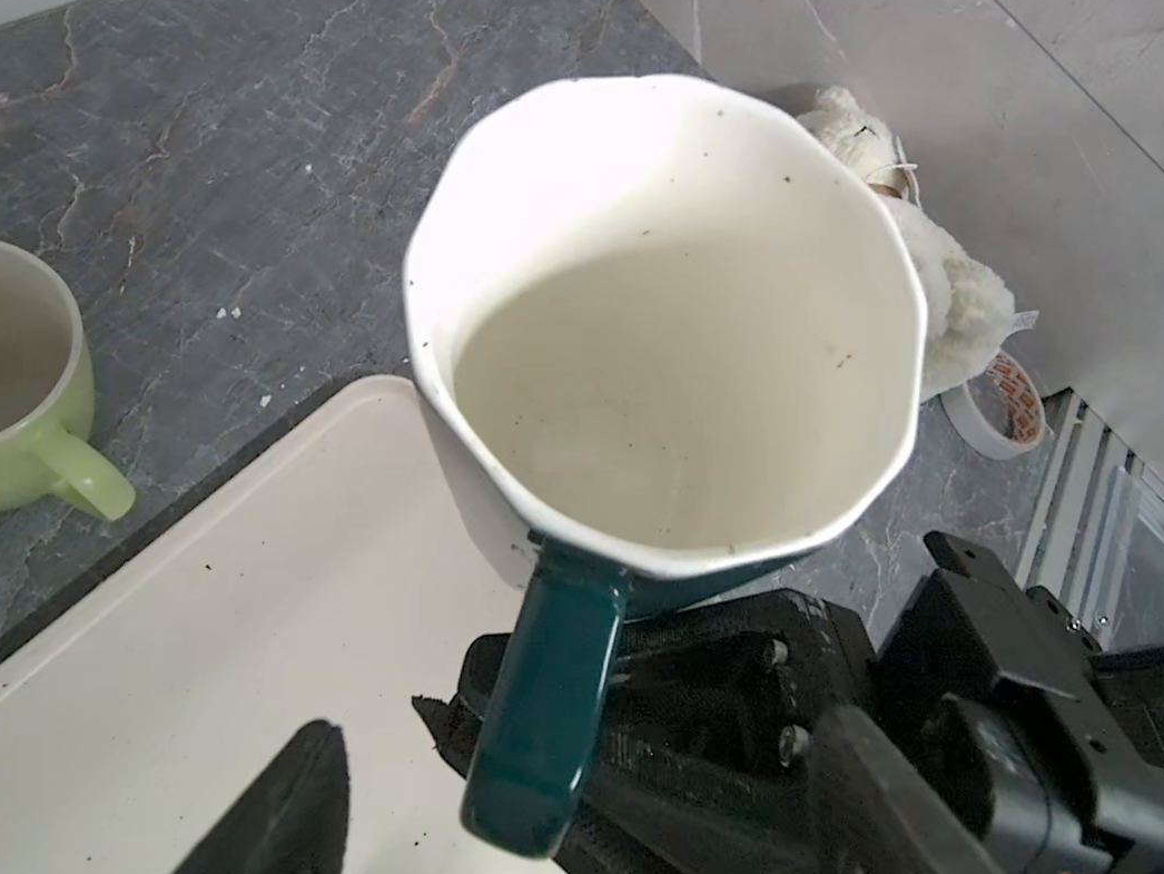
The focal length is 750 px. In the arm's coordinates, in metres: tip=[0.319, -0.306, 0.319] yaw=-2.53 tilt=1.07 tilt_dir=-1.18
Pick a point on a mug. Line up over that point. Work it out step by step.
Mug: at (615, 227)
Spot straight below the gripper: (560, 767)
Gap right in the picture ≈ 0.010 m
Gap up in the picture ≈ 0.092 m
Picture right, in the arm's axes = (cos(yaw), sin(yaw)) = (cos(-2.53), sin(-2.53)) = (-0.819, -0.574)
Picture up, in the arm's axes = (-sin(yaw), cos(yaw)) = (0.574, -0.819)
Move = gap right × picture right + gap up × picture up = 0.010 × (-0.819, -0.574) + 0.092 × (0.574, -0.819) = (0.045, -0.081) m
New position = tip + move = (0.319, -0.306) + (0.045, -0.081) = (0.364, -0.387) m
Length of the move = √(0.045² + (-0.081)²) = 0.093 m
Lined up already (within 0.02 m)? 0.093 ≥ 0.02, so no
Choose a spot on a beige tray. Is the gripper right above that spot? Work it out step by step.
Beige tray: at (311, 599)
Spot straight below the gripper: (560, 767)
Gap right in the picture ≈ -0.024 m
Gap up in the picture ≈ 0.086 m
Picture right, in the arm's axes = (cos(yaw), sin(yaw)) = (cos(-2.53), sin(-2.53)) = (-0.819, -0.574)
Picture up, in the arm's axes = (-sin(yaw), cos(yaw)) = (0.574, -0.819)
Move = gap right × picture right + gap up × picture up = -0.024 × (-0.819, -0.574) + 0.086 × (0.574, -0.819) = (0.069, -0.057) m
New position = tip + move = (0.319, -0.306) + (0.069, -0.057) = (0.388, -0.363) m
Length of the move = √(0.069² + (-0.057)²) = 0.089 m
Lined up (within 0.02 m)? 0.089 ≥ 0.02, so no
